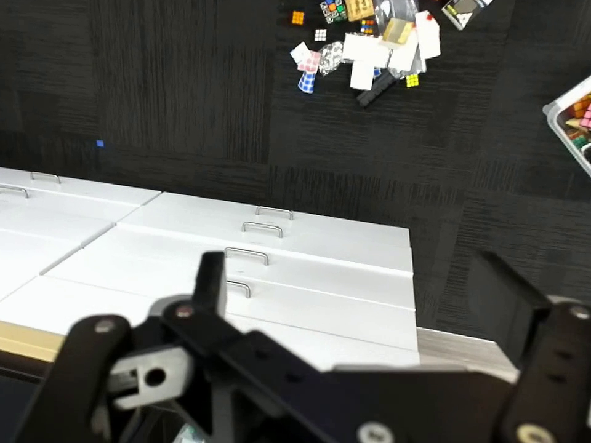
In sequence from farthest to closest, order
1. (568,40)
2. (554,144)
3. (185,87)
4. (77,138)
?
(77,138), (185,87), (554,144), (568,40)

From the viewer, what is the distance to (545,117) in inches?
50.29

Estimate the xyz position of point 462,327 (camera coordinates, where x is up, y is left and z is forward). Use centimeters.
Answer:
(-35.1, -55.0, 154.5)

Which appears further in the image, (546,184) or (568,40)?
(546,184)

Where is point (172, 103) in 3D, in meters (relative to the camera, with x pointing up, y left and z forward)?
(0.388, 0.407, 1.462)

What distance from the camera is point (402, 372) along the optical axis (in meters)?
0.099

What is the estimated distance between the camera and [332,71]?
1331 millimetres

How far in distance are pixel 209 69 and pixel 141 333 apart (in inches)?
55.08

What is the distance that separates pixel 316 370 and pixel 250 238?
110.9cm

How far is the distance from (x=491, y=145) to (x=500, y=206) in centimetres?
18.8

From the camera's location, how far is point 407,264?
112.9cm

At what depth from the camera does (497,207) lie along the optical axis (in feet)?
4.560

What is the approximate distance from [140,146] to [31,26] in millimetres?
519

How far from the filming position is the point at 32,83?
1522mm

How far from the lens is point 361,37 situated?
1.271 meters

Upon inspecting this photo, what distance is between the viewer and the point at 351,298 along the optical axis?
37.83 inches

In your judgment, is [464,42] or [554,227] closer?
[464,42]

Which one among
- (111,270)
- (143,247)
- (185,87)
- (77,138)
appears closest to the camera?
(111,270)

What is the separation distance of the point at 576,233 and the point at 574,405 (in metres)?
1.500

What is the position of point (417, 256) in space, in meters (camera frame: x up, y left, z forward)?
(-0.115, -0.391, 1.497)

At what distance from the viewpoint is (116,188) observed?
146.8 cm

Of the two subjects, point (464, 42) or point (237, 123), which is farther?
point (237, 123)

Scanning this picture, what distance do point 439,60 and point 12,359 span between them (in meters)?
1.228
